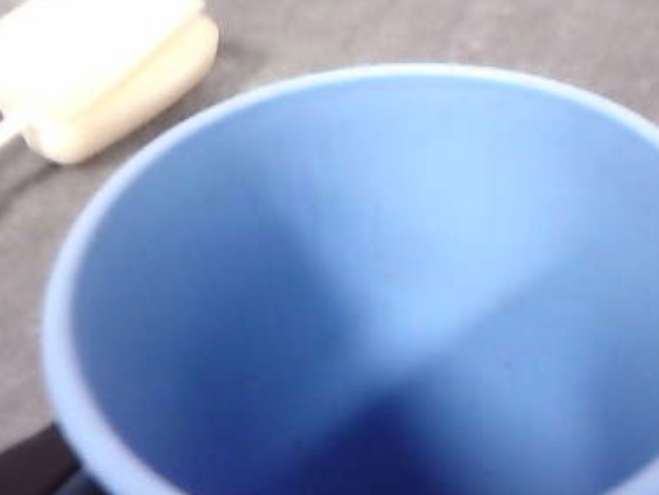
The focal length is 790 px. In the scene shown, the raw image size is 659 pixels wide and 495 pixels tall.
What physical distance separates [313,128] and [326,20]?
25.3 centimetres

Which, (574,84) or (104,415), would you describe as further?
(574,84)

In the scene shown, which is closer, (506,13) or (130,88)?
(130,88)

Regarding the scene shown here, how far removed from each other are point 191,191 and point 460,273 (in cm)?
4.4

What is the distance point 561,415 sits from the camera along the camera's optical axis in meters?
0.121

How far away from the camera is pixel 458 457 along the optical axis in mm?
141

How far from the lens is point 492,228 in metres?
0.116

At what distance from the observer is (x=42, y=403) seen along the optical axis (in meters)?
0.218

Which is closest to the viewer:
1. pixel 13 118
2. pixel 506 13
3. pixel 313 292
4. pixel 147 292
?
pixel 147 292

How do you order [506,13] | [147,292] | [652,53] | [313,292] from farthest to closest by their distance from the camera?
[506,13] > [652,53] > [313,292] > [147,292]

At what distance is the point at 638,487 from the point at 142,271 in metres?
0.061

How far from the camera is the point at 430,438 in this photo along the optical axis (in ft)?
0.459

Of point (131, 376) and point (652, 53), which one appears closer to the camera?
point (131, 376)

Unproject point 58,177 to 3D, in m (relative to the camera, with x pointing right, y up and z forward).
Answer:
(-0.094, 0.025, 0.289)

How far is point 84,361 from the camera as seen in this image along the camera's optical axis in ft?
0.262

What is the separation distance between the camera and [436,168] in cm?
11.4

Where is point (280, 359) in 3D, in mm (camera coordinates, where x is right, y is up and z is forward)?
(-8, -17, 125)

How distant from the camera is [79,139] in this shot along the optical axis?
0.908 ft

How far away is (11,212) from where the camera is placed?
277 millimetres

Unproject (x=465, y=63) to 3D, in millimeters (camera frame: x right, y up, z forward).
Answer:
(55, 74, 311)

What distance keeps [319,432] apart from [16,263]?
15.8 cm

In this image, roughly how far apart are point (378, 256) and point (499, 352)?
25 millimetres

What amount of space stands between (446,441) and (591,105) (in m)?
0.069
